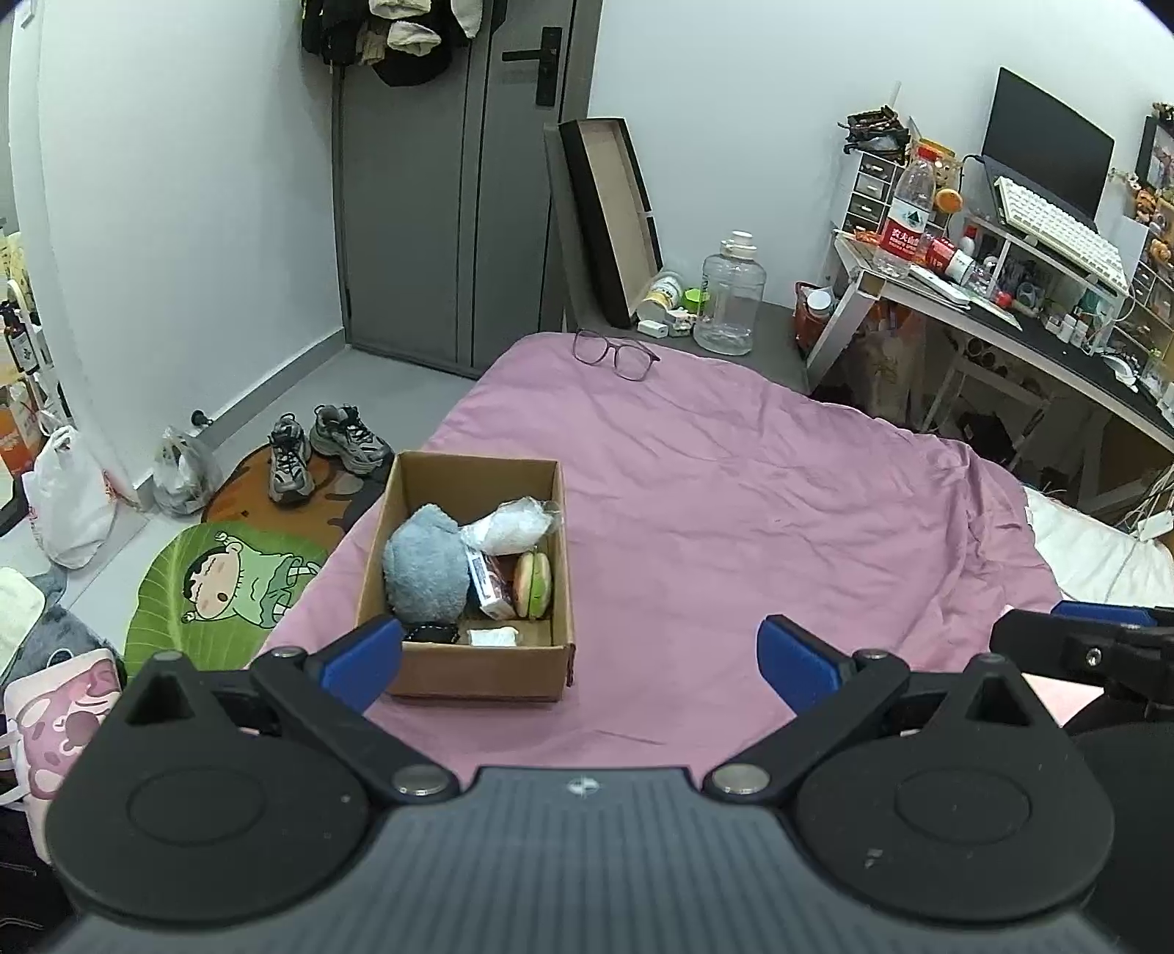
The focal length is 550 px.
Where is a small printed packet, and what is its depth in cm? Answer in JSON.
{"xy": [489, 587], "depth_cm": 45.2}
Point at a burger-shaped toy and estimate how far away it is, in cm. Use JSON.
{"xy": [531, 583], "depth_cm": 46.5}
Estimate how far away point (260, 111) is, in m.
0.990
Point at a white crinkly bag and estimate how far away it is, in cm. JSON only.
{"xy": [509, 525], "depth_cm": 45.2}
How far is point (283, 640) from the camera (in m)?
0.431
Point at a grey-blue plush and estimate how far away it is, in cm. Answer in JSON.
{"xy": [425, 565], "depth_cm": 43.1}
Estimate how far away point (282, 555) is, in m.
1.063
